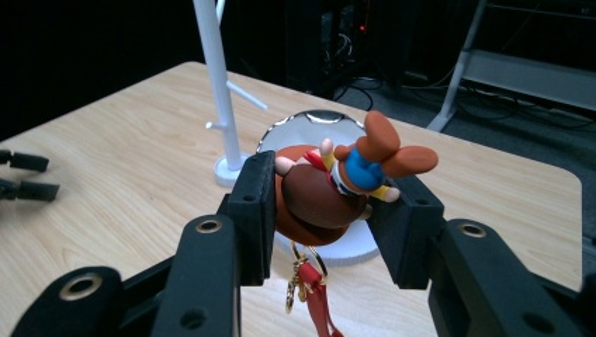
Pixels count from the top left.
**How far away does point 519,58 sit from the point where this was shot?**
1.34 meters

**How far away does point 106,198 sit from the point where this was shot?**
0.41 meters

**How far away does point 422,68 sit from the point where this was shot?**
2.03 meters

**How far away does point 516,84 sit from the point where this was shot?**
1.40 meters

